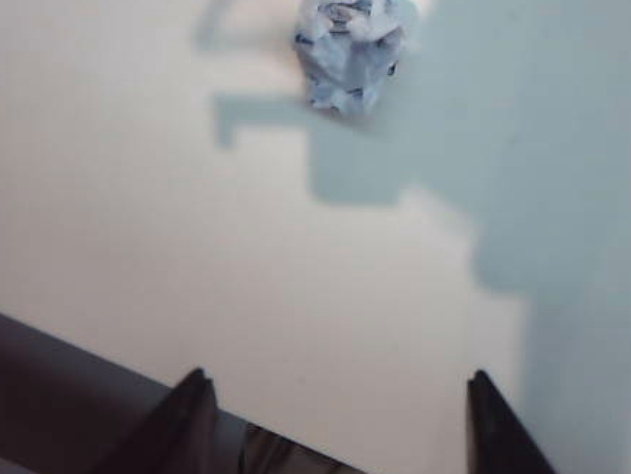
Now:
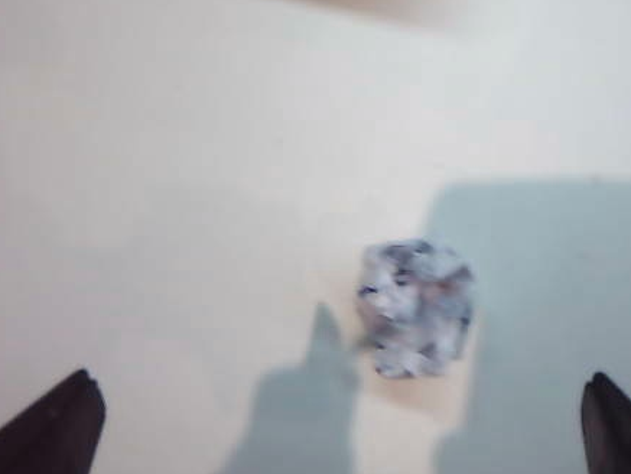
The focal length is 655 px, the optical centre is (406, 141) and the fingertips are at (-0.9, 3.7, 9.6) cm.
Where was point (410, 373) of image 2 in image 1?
[338, 109]
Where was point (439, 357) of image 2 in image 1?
[365, 100]
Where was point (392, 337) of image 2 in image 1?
[324, 77]
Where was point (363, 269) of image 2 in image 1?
[300, 17]
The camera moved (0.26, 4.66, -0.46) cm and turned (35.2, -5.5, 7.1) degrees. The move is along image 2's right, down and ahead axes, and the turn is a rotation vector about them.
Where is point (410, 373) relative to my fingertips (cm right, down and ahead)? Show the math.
Match in image 1: (338, 109)
Lens distortion: small
Corrected for the turn = (338, 109) rotated by (-35.2, 5.5, -7.1) degrees = (421, 561)
Shift in y = 561 - 373 = 188 px
Pixels from centre = 561 - 141 = 420 px
Depth = (focal length * move down - pixels from centre * move ahead) / shift = (655 * 4.66 - 420 * (-0.46)) / 188 = (3052.3 - (-193.2)) / 188 = 3245.5 / 188 = 17.3 cm
Right of the camera = (x - centre x) * depth / focal length = (410 - 406) * 17.3 / 655 = 0.1 cm
Down from the camera = (y - centre y) * depth / focal length = (373 - 141) * 17.3 / 655 = 6.1 cm
Offset = (right, down, depth) - fingertips = (0.1, 6.1, 17.3) - (-0.9, 3.7, 9.6) = (1.0, 2.4, 7.7) cm
Would the fingertips close on that exact spot? no
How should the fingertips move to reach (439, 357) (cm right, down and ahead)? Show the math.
Match in image 1: (365, 100)
Lens distortion: small
Corrected for the turn = (365, 100) rotated by (-35.2, 5.5, -7.1) degrees = (451, 546)
Shift in y = 546 - 357 = 189 px
Pixels from centre = 546 - 141 = 405 px
Depth = (focal length * move down - pixels from centre * move ahead) / shift = (655 * 4.66 - 405 * (-0.46)) / 189 = (3052.3 - (-186.3)) / 189 = 3238.6 / 189 = 17.1 cm
Right of the camera = (x - centre x) * depth / focal length = (439 - 406) * 17.1 / 655 = 0.9 cm
Down from the camera = (y - centre y) * depth / focal length = (357 - 141) * 17.1 / 655 = 5.6 cm
Offset = (right, down, depth) - fingertips = (0.9, 5.6, 17.1) - (-0.9, 3.7, 9.6) = (1.8, 1.9, 7.5) cm
Would the fingertips close on that exact spot? no
